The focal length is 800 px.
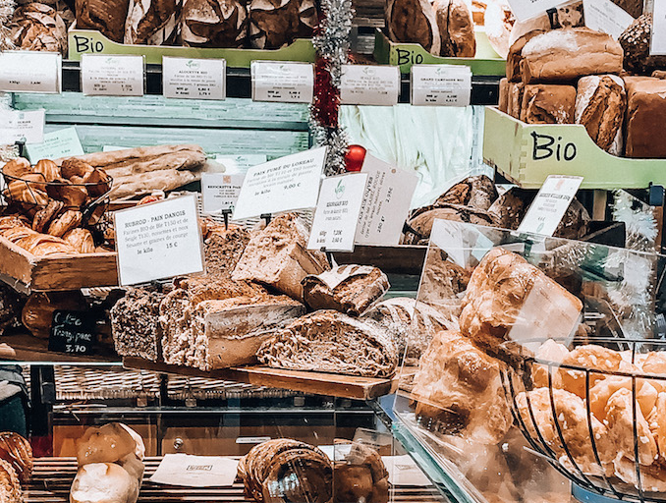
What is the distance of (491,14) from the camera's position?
8.73 ft

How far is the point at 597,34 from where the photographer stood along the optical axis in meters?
1.86

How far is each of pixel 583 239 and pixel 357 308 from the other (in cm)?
77

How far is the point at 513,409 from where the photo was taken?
0.92 meters

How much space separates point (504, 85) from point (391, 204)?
68 centimetres

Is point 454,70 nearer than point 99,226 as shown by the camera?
No

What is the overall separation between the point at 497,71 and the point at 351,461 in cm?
154

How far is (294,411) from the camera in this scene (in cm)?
183

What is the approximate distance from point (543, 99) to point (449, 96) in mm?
624

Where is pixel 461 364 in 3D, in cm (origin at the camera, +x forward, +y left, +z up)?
(102, -16, -14)

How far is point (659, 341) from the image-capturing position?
1.09 metres

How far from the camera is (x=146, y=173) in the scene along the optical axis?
2.65 metres

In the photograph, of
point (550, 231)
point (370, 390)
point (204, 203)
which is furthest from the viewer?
point (204, 203)

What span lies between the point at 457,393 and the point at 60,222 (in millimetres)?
947

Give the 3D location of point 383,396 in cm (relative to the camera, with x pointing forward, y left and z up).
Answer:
(136, -9, -25)

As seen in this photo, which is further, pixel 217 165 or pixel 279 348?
pixel 217 165

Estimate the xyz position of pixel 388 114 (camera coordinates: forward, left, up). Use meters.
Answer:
(2.94, -0.21, 0.51)

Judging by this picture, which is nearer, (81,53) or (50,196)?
(50,196)

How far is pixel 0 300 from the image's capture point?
1672 mm

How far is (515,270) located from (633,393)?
0.86 ft

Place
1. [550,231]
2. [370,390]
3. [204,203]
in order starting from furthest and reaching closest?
[204,203], [550,231], [370,390]

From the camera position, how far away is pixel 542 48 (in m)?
1.87

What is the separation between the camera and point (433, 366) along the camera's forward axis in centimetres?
108
